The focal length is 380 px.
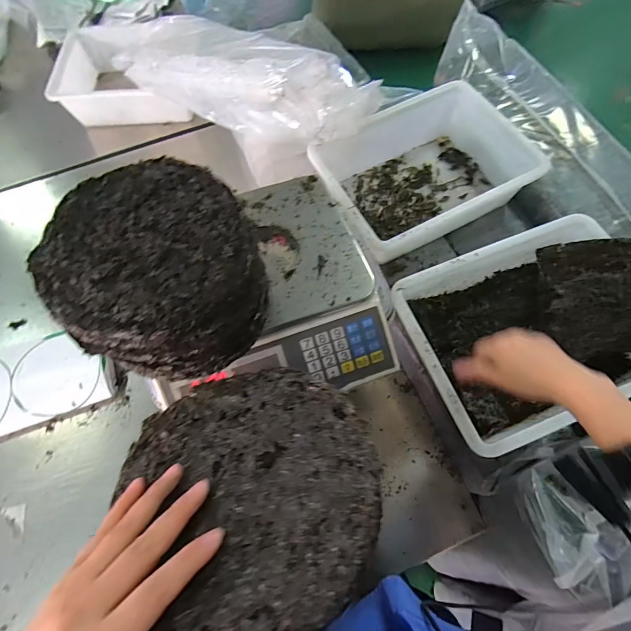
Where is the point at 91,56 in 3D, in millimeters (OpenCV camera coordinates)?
(-636, -737, 1084)

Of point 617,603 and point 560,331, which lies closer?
point 617,603

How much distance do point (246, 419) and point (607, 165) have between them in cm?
82.5

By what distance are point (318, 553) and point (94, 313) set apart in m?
0.267

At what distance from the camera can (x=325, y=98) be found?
2.056ft

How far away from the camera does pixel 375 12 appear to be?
194.7 cm

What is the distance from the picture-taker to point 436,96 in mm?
786

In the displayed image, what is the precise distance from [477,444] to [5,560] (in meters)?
0.770

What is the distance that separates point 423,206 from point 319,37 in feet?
3.155

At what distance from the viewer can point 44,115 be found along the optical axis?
122.6 cm

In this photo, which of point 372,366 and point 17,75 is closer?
point 372,366

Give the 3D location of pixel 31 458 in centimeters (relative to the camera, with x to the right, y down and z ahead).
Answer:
(-51.1, 25.7, 68.6)

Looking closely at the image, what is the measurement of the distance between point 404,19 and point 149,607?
2.505m

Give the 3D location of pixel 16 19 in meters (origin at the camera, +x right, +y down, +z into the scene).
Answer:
(-0.947, -0.937, 1.207)

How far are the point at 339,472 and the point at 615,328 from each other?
0.531 meters

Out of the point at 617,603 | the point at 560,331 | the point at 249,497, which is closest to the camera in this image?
the point at 249,497

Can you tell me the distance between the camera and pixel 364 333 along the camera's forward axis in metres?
0.530

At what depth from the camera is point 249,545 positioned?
234 millimetres

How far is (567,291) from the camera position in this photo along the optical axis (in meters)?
0.586

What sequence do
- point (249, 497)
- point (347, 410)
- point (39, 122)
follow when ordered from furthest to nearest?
1. point (39, 122)
2. point (347, 410)
3. point (249, 497)

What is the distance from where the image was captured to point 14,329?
79.2cm

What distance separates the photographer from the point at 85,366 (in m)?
0.715

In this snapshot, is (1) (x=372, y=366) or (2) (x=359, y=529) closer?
(2) (x=359, y=529)
